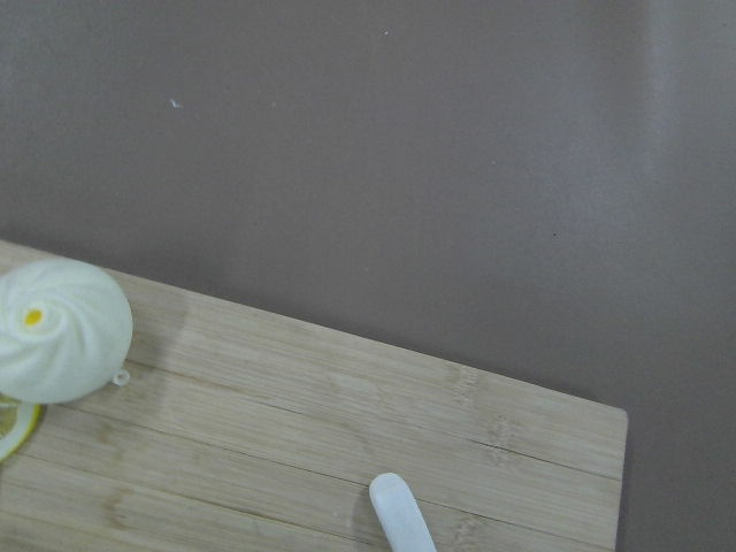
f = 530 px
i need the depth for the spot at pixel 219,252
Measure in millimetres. 264
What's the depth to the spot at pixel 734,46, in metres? 0.353
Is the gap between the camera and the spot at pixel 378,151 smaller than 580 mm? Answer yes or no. Yes
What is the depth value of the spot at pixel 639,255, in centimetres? 29.9
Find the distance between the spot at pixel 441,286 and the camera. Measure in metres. 0.277
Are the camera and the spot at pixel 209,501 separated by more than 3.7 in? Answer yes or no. Yes
